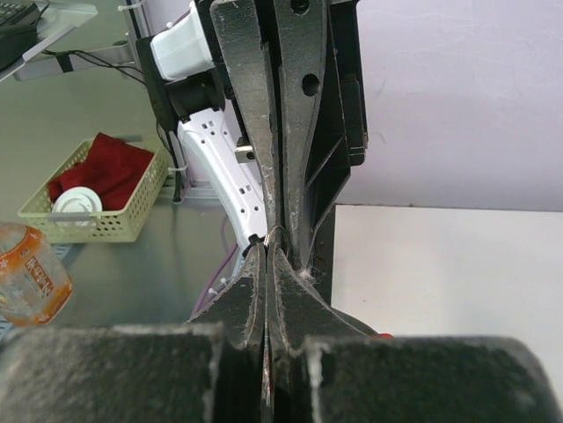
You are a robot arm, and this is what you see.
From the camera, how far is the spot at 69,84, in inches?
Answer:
The camera is 40.5 in from the spot at 69,84.
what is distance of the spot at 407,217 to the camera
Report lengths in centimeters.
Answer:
Somewhere near 72.7 cm.
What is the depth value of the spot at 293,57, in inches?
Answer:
The camera is 6.4 in from the spot at 293,57.
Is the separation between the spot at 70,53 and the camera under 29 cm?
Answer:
nope
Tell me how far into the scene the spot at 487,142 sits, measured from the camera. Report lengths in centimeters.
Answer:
70.5 cm, roughly.
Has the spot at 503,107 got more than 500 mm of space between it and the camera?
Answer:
yep
